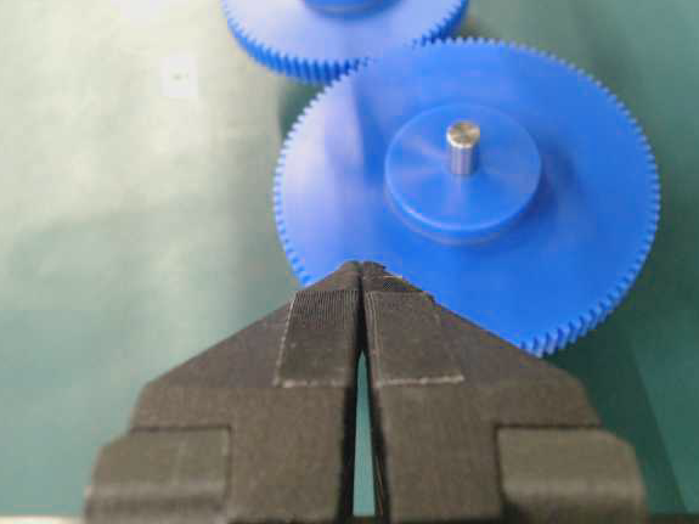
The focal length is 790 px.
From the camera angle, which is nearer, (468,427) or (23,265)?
(468,427)

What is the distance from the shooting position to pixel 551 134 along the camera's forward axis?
304 mm

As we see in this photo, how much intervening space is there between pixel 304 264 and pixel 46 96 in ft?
0.602

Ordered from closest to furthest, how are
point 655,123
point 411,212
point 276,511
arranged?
point 276,511 → point 411,212 → point 655,123

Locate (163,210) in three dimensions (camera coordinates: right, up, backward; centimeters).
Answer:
(-8.1, 2.2, -34.5)

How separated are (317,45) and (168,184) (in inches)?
3.56

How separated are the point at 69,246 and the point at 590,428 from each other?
0.977 feet

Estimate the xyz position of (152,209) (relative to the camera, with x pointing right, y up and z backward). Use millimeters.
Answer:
(-86, 23, -346)

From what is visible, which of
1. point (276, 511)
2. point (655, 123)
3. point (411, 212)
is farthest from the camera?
point (655, 123)

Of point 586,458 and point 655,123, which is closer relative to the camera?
point 586,458

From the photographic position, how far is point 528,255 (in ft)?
0.923

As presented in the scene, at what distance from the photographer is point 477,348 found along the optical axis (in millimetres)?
106

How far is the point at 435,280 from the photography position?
0.915 ft

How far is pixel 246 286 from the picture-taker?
323 mm

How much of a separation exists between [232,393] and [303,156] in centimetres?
22.3

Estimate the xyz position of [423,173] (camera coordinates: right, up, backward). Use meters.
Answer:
(0.028, 0.033, -0.294)

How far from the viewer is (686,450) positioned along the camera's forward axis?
275 mm

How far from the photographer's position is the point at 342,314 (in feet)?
0.401

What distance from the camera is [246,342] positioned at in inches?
4.28

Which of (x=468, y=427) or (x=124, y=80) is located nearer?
(x=468, y=427)

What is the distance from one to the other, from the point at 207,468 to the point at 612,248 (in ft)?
0.734

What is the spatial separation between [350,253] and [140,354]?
0.095m

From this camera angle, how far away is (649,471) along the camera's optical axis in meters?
0.272
